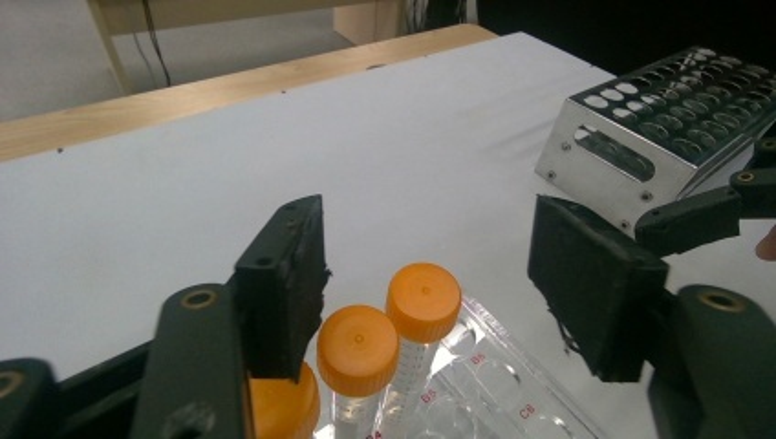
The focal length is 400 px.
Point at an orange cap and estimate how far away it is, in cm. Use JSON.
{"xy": [357, 335], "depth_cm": 9.9}
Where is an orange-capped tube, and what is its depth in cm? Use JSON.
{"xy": [295, 406], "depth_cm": 7.6}
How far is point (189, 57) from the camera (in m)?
1.904
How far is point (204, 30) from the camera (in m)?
2.149
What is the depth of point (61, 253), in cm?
25.2
